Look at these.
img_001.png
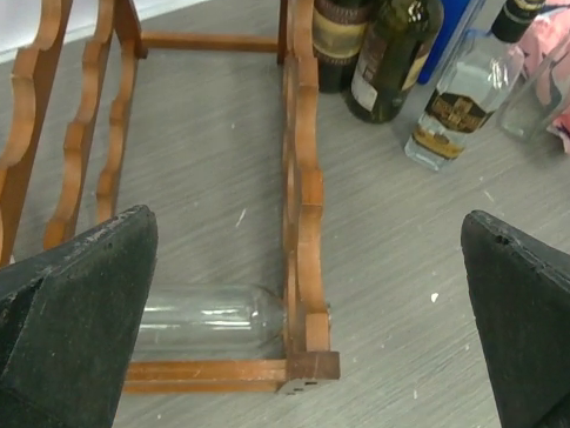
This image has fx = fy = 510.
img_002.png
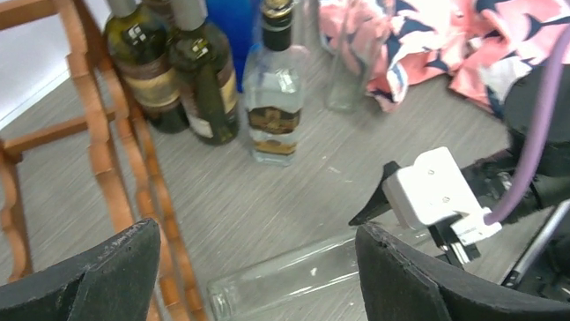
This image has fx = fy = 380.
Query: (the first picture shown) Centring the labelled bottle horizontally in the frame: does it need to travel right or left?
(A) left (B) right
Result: (A) left
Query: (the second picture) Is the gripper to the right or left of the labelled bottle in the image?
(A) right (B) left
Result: (A) right
